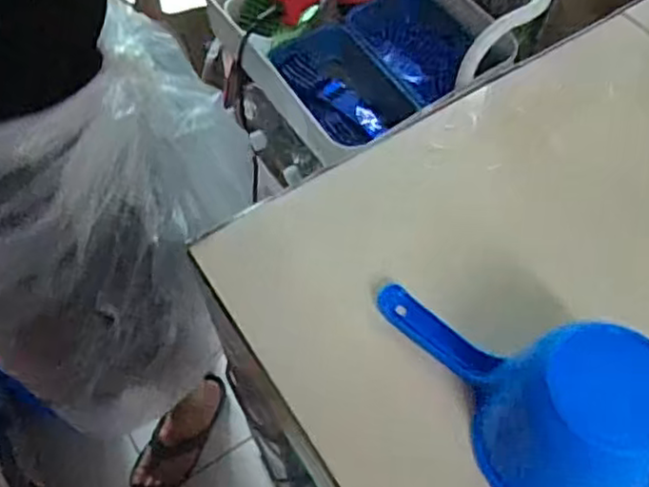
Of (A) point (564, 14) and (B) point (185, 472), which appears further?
(B) point (185, 472)

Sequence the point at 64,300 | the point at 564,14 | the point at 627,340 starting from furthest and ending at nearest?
the point at 564,14 → the point at 64,300 → the point at 627,340

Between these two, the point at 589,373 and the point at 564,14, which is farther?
the point at 564,14

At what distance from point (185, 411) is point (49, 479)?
266 millimetres

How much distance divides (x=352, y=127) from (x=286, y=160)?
0.684 feet

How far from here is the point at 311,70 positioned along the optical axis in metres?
0.981

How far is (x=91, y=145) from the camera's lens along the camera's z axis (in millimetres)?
523

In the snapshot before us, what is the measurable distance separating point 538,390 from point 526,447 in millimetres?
52

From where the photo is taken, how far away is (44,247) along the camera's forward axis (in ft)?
1.800

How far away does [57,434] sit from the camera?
1.257 m

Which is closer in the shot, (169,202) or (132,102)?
(132,102)

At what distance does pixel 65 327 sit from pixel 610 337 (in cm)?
49.5

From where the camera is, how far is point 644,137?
2.515 ft

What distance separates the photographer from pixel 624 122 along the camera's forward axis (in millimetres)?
777

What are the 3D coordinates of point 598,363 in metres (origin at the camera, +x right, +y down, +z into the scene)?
(0.187, 0.082, 0.466)

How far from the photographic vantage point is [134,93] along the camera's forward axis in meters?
0.549

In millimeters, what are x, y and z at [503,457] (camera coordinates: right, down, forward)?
(139, 166, 530)

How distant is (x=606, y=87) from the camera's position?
78.5 centimetres

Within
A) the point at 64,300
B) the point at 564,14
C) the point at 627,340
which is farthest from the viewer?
the point at 564,14

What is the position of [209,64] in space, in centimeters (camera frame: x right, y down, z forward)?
(-17.9, -28.0, 106.6)

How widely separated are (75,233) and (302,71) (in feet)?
1.672

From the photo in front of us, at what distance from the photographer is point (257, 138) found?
1.154m

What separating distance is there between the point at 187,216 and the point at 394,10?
501mm
